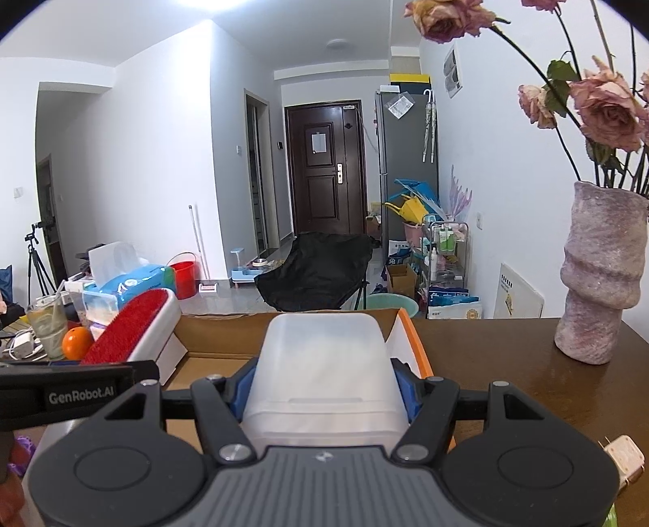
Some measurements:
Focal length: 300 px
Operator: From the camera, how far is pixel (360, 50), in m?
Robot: 2.899 m
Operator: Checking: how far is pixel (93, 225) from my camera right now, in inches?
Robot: 108.5 in
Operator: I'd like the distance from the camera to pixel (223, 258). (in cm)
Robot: 264.8 cm
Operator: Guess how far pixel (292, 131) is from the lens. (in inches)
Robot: 160.4 in
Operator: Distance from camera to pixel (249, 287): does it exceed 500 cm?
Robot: no
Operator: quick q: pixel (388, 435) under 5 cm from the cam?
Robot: no
